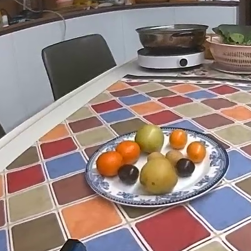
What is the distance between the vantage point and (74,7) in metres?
1.953

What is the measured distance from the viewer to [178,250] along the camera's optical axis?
280 mm

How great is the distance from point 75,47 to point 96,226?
3.124 feet

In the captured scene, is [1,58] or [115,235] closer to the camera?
[115,235]

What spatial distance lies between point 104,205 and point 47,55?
2.707ft

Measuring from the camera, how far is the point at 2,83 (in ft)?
3.939

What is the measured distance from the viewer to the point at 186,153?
433mm

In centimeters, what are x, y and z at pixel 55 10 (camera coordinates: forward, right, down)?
(182.3, -51.2, -79.9)

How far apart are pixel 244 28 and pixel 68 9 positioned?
1.182 m

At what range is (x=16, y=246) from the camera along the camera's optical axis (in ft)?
1.037

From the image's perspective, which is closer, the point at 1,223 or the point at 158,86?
the point at 1,223

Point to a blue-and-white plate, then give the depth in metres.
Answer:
[215,176], 0.369 metres

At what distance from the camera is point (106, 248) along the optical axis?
29.9 centimetres

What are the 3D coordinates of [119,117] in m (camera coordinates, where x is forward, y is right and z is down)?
(0.641, -0.013, -0.018)

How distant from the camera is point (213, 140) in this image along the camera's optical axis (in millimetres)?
460

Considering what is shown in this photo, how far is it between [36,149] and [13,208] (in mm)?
178

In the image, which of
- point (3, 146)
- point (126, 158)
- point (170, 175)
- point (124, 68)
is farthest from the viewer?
point (124, 68)

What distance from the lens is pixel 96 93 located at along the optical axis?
0.831 metres
